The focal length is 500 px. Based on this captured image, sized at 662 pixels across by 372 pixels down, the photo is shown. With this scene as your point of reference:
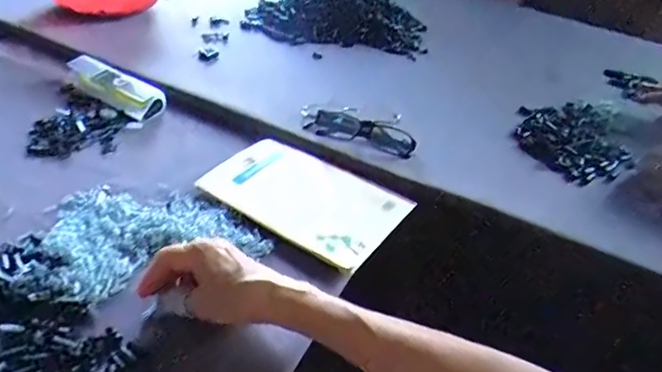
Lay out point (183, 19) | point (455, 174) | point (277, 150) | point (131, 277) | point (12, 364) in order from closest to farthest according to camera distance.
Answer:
point (12, 364)
point (131, 277)
point (277, 150)
point (183, 19)
point (455, 174)

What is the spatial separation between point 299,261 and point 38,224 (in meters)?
0.26

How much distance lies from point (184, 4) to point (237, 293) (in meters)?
0.82

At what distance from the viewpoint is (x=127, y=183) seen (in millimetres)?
561

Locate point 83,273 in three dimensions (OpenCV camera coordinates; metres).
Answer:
(-0.218, 0.077, 0.438)

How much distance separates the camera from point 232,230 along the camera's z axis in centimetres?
50.9

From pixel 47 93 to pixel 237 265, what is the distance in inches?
18.85

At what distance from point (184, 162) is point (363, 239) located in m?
0.25

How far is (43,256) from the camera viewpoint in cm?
45.0

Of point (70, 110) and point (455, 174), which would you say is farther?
point (455, 174)

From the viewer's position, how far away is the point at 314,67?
2.855 ft

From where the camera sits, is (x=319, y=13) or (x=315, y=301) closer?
(x=315, y=301)

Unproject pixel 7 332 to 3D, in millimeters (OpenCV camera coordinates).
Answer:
(-249, 113, 382)

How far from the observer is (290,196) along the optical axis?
1.802 feet

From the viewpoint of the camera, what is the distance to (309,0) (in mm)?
971

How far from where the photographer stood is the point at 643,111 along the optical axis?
875 mm

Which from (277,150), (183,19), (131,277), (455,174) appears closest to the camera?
(131,277)

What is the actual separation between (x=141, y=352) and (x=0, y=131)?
39.5 centimetres

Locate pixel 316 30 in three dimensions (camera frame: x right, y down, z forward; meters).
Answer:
(-0.027, -0.295, 0.942)

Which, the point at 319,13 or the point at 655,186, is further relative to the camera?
the point at 319,13

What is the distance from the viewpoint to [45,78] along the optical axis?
71.8cm

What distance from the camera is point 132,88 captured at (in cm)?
68.3

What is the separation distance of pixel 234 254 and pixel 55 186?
26.7 cm
